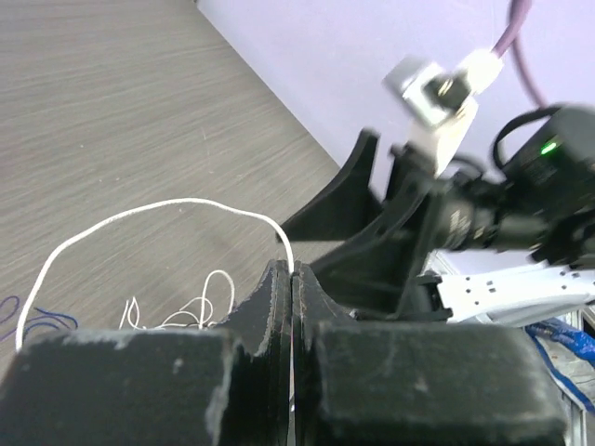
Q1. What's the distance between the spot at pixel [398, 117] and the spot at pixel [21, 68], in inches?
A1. 24.0 inches or so.

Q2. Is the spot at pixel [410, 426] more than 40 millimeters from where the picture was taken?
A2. no

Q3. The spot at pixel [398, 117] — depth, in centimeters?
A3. Maybe 70.4 centimeters.

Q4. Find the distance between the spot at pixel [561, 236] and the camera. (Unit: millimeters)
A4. The camera is 277 millimeters from the spot at pixel [561, 236].

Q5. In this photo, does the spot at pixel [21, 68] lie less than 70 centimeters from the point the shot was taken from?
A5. yes

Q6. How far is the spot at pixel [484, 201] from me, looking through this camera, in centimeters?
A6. The spot at pixel [484, 201] sits about 26.9 centimeters away.

